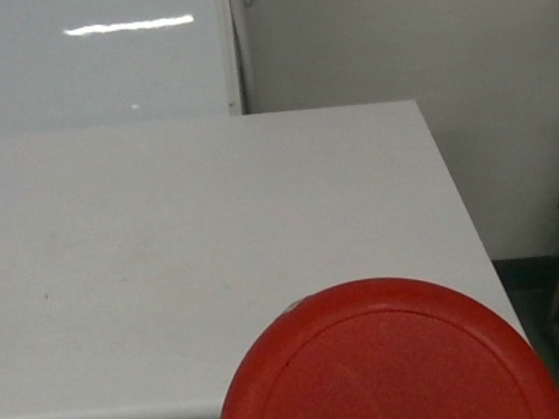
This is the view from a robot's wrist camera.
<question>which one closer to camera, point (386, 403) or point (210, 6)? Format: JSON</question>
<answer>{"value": "point (386, 403)"}</answer>
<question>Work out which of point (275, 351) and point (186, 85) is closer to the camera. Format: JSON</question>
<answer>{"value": "point (275, 351)"}</answer>
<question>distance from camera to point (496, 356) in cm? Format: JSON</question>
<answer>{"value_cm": 6.5}</answer>
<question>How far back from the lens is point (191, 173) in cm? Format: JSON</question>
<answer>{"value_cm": 73.4}</answer>
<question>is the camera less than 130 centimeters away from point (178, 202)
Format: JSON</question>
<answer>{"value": true}</answer>
